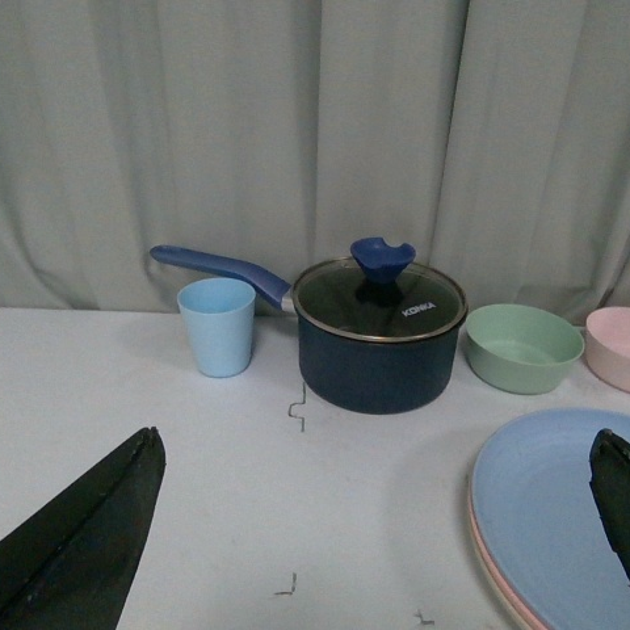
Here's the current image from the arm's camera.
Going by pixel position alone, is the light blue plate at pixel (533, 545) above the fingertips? no
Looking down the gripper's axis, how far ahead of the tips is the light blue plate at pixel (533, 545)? 16.3 cm
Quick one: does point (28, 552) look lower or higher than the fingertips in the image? lower
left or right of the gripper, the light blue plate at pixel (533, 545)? right
